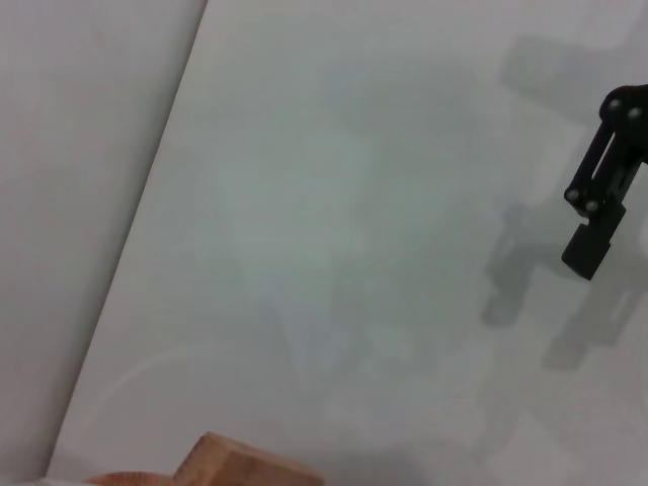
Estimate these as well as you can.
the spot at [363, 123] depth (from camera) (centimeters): 43.9
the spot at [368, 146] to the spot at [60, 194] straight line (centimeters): 20.9
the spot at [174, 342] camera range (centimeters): 41.1
